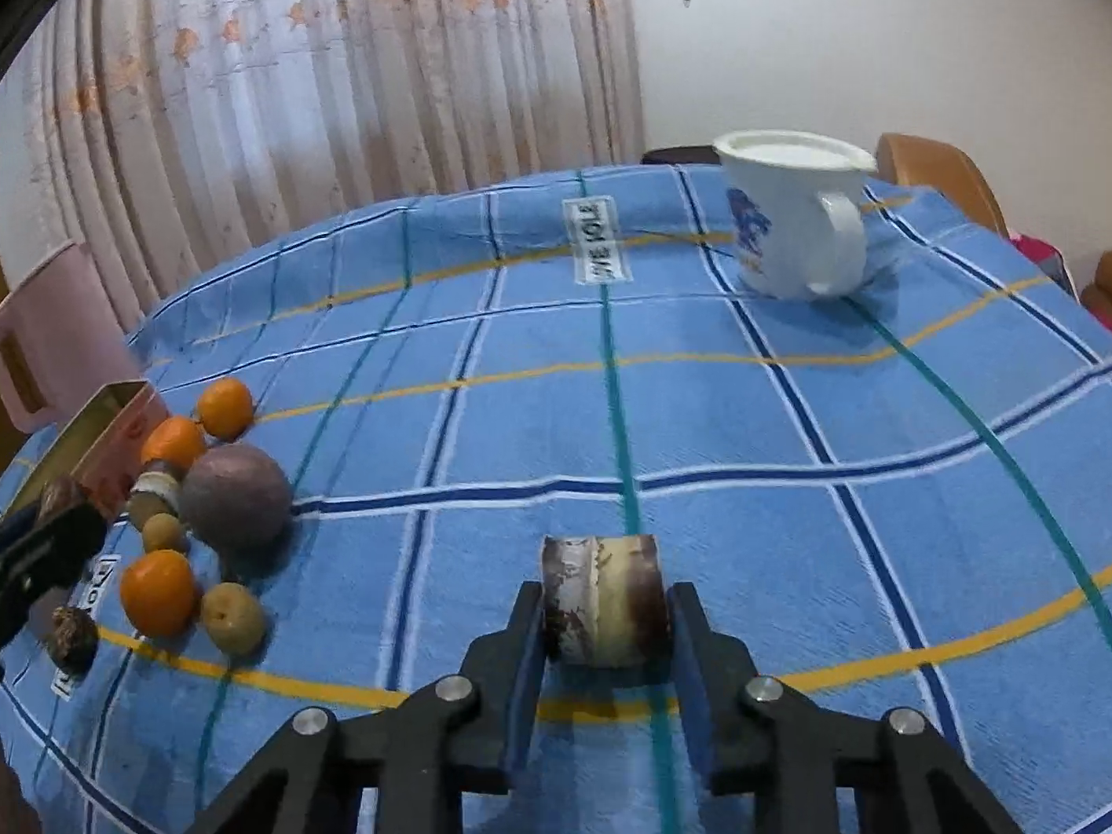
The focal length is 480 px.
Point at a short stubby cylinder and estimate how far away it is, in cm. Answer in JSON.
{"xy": [604, 599], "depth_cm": 10.6}
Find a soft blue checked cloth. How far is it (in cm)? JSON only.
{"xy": [755, 433], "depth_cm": 18.6}
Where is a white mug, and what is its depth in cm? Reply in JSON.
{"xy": [795, 214], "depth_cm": 22.4}
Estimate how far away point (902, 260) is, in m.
0.249
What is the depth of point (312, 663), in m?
0.128
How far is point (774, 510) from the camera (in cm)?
15.8
